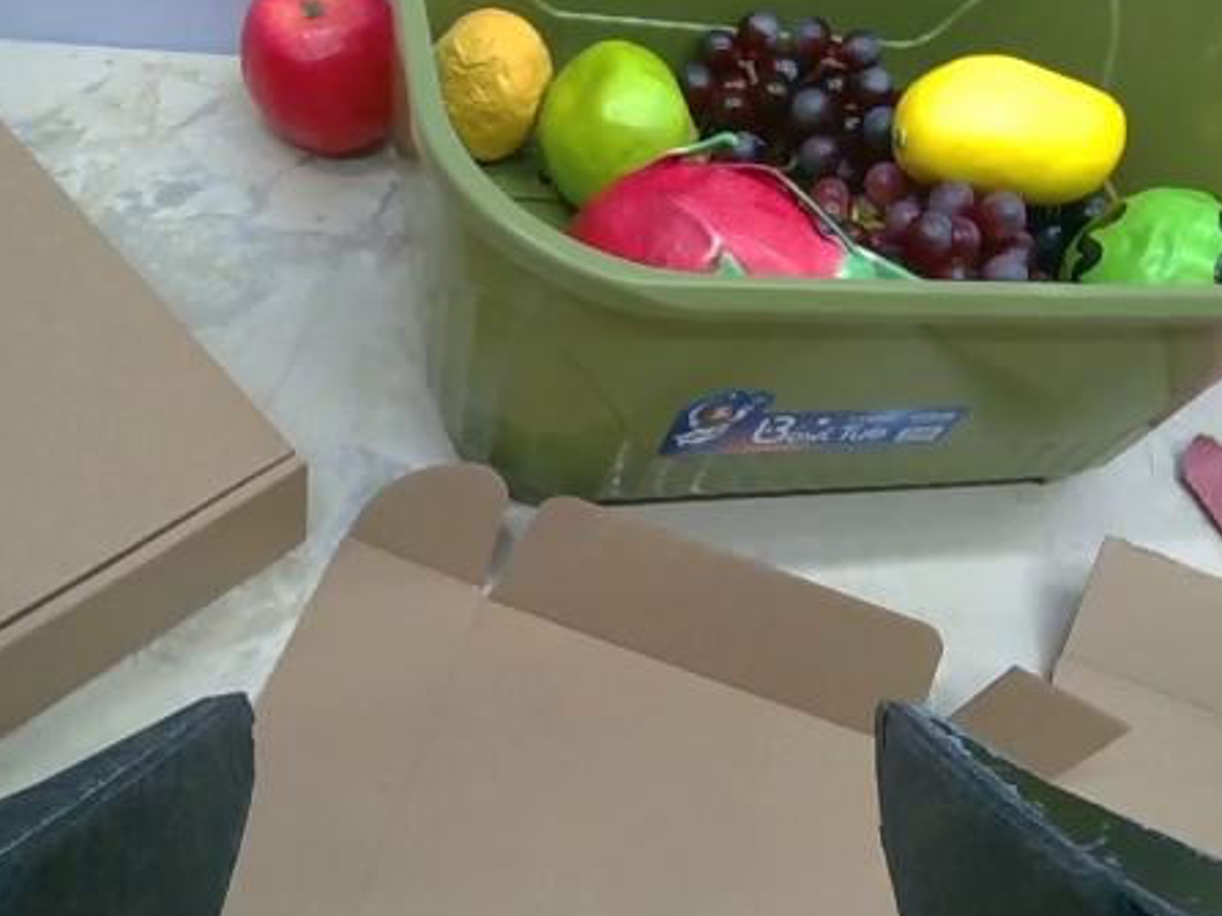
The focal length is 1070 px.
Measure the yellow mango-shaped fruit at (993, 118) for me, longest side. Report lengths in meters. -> 0.105 meters
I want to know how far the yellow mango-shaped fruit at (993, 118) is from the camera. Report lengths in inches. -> 18.1 inches
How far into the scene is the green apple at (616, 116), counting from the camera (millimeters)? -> 444 millimeters
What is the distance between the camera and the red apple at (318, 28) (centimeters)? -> 45.5 centimeters
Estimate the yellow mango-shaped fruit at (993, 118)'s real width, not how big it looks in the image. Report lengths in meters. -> 0.058 meters
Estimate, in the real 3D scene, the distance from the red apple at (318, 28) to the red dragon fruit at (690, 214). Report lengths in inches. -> 7.8 inches
